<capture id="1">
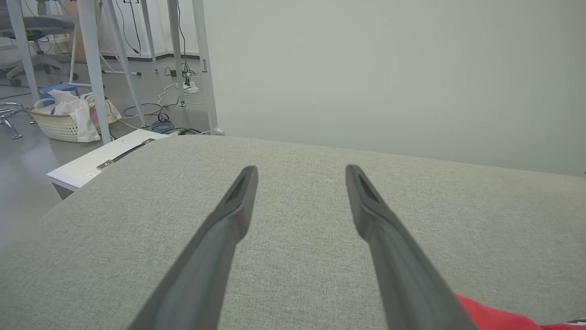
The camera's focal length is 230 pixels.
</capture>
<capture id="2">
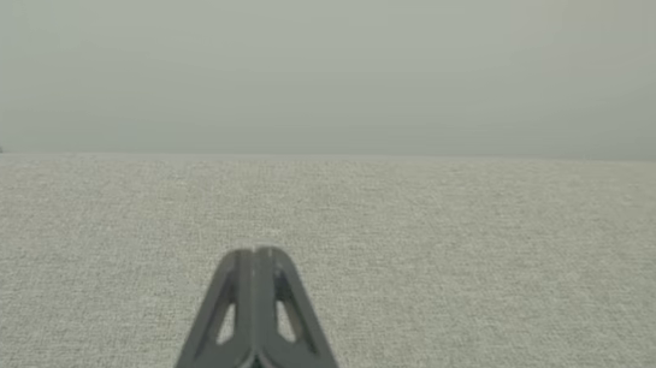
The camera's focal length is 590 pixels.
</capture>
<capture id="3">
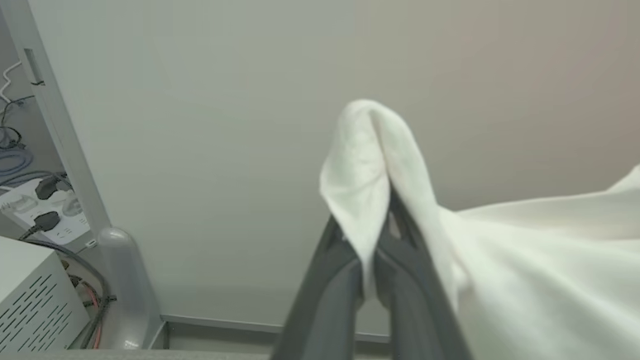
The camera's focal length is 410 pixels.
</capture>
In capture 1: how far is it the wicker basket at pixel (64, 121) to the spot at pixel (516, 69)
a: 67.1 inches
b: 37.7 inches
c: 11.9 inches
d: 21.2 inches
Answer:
a
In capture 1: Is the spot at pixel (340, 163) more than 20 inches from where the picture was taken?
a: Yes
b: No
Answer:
b
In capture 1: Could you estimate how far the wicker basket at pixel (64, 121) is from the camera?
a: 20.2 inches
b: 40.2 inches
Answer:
b
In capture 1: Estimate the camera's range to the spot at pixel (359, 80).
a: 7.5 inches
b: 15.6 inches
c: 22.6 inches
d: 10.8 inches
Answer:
c
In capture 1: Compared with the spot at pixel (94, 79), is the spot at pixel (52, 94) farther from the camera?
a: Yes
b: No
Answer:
a
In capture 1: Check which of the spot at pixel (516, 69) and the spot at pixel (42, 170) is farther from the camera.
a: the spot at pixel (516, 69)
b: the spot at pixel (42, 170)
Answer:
b
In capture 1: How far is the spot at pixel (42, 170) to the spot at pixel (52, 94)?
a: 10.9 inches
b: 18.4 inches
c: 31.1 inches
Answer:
b
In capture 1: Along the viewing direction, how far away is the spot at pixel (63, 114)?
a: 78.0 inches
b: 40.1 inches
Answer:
b
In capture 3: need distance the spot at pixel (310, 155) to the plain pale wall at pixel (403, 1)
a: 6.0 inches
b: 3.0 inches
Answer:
a
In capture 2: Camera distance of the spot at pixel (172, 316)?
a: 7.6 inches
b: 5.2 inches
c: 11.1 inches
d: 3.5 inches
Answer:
c
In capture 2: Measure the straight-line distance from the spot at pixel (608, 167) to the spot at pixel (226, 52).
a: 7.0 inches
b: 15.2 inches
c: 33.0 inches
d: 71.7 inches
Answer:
b
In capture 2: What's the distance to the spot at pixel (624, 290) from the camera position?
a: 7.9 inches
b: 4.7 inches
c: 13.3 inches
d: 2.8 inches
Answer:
c
